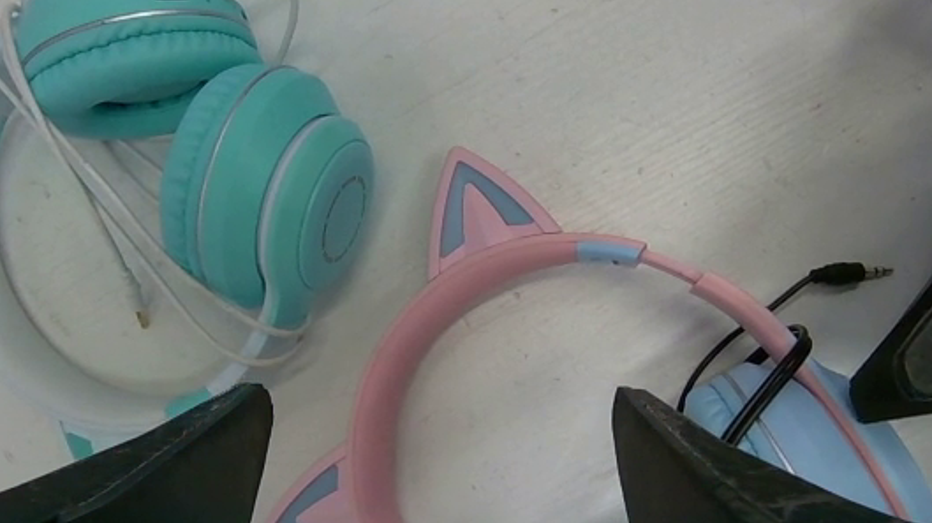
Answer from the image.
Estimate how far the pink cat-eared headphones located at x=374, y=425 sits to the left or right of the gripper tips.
I'd say 1.2 inches to the left.

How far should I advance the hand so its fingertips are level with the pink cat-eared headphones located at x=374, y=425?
2.4 inches forward.

